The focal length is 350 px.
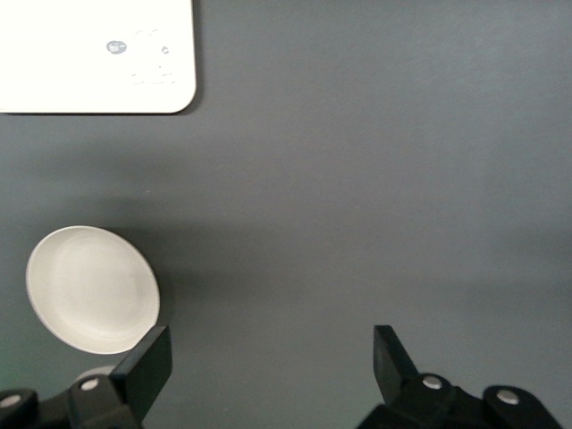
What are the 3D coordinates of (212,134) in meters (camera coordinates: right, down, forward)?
(-0.098, -0.105, 0.446)

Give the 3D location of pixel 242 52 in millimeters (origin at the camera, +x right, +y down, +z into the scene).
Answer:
(-55, -199, 418)

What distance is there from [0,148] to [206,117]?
0.989 ft

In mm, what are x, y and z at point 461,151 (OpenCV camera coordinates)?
(212, -79, 420)

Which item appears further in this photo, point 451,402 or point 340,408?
point 340,408

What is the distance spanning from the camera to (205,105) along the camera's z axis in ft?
1.44

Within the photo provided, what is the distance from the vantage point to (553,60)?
0.39 meters

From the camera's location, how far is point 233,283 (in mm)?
493

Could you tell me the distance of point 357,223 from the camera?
17.89 inches

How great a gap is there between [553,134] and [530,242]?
135 millimetres

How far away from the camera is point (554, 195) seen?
0.42 m

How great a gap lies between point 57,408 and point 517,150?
1.587 feet

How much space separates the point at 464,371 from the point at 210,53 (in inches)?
21.70

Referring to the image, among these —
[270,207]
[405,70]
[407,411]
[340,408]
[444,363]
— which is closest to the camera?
[407,411]

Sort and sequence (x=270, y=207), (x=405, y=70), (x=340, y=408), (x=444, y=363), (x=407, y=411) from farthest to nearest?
(x=340, y=408) → (x=444, y=363) → (x=270, y=207) → (x=405, y=70) → (x=407, y=411)

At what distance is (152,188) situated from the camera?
471 mm

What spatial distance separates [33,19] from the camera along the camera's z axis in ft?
1.41

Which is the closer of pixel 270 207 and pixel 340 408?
pixel 270 207

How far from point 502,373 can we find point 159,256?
516 millimetres

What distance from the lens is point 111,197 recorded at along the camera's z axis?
1.576 feet

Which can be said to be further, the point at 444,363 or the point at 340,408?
the point at 340,408

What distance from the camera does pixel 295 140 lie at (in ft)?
1.43

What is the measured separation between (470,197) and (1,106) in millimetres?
626
